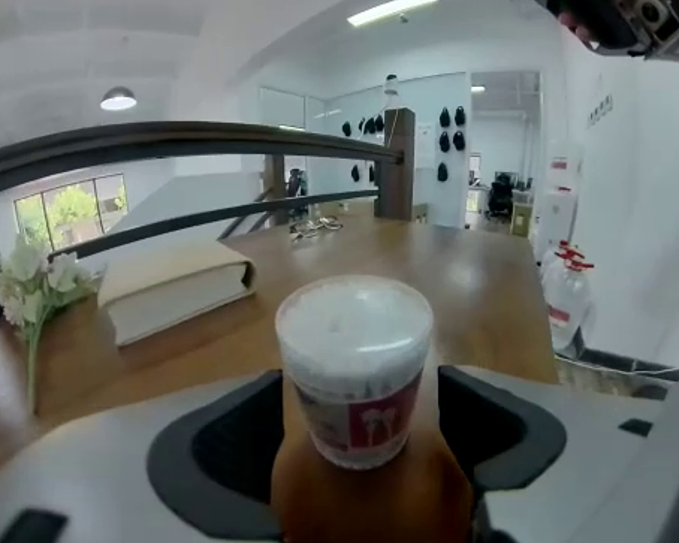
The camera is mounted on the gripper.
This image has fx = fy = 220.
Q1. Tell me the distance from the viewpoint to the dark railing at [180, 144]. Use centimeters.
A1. 43.1 cm.

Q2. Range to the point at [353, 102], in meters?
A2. 3.116 m.

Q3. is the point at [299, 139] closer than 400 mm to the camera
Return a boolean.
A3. False

